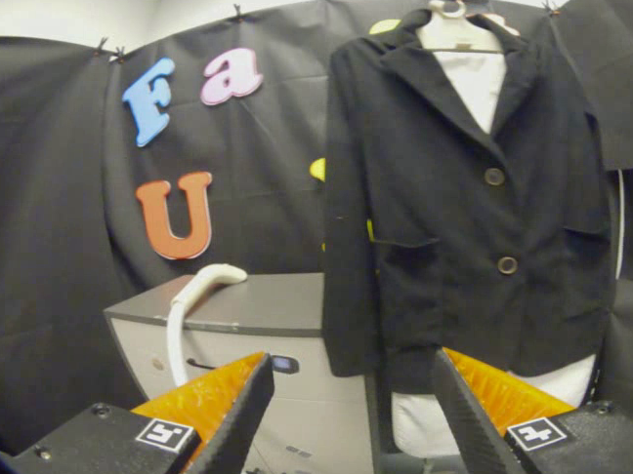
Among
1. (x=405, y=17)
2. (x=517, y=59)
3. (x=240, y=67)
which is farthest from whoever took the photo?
(x=240, y=67)

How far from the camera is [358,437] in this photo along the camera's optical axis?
47.5 centimetres

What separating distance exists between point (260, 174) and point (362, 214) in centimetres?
57.0

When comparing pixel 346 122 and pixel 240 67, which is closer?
pixel 346 122

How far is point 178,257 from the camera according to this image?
3.125 ft

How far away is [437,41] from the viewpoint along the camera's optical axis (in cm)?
37.8

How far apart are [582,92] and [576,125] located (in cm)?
9.4

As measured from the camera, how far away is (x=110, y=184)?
0.924 m

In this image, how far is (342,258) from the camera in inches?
15.51

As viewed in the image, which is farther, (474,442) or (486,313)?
(486,313)

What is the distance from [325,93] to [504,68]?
580mm

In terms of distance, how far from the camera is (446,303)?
36.5 centimetres

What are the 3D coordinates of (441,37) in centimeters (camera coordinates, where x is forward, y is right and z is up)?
(37.6, 18.7, 37.2)

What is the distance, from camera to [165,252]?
0.955 meters

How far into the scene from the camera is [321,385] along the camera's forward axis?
45.1 cm

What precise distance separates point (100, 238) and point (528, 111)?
1224mm

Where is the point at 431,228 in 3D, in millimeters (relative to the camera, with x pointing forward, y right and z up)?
(369, 140, 12)

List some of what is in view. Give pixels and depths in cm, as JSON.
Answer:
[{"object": "dark jacket", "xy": [466, 210], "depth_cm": 36.0}, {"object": "grey cabinet", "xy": [271, 335], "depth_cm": 43.9}, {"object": "white form", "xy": [471, 78], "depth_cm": 35.8}]
